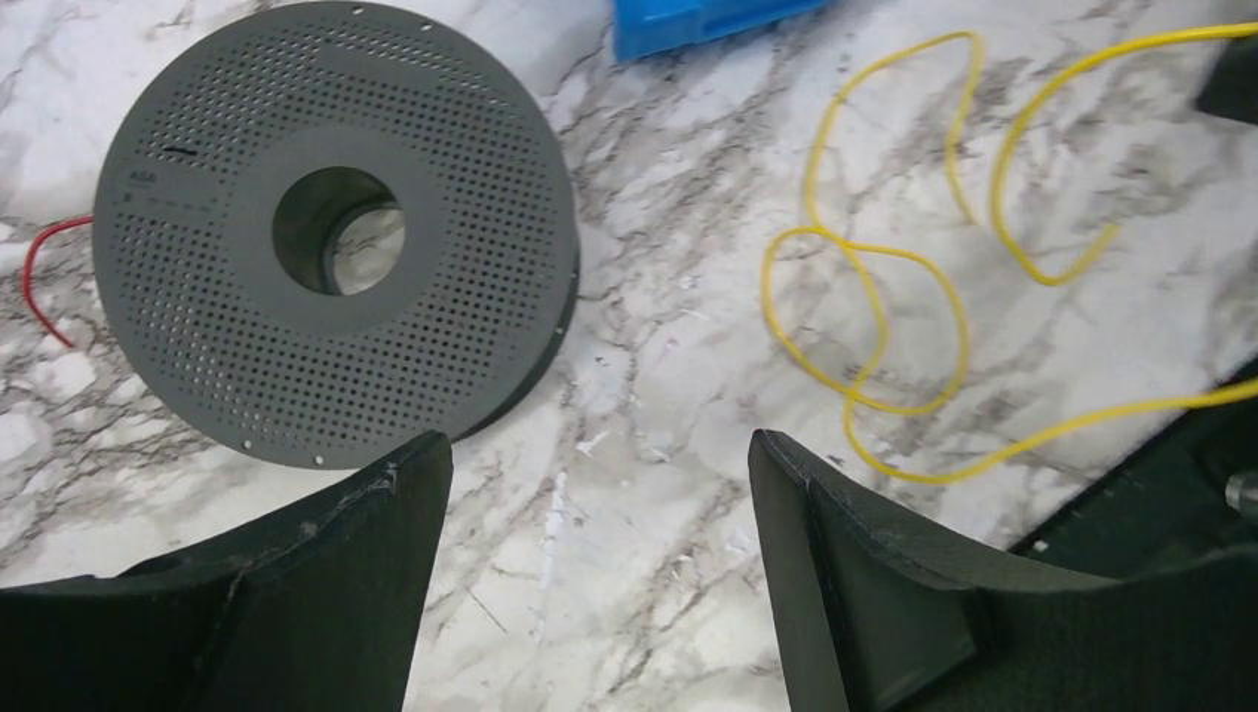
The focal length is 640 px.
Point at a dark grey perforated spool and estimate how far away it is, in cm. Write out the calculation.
Location: (334, 111)
Edges: (103, 303), (562, 163)
Size in pixels = √((562 − 103)² + (303 − 163)²) = 480 px
Actual size ≈ 19.7 cm
Depth = focal length × actual size / size in pixels = 640 × 19.7 / 480 = 26.3 cm
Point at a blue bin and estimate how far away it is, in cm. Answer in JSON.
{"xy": [649, 30], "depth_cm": 29.9}
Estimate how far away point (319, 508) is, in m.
0.095
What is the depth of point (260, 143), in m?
0.266
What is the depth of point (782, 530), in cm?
12.0
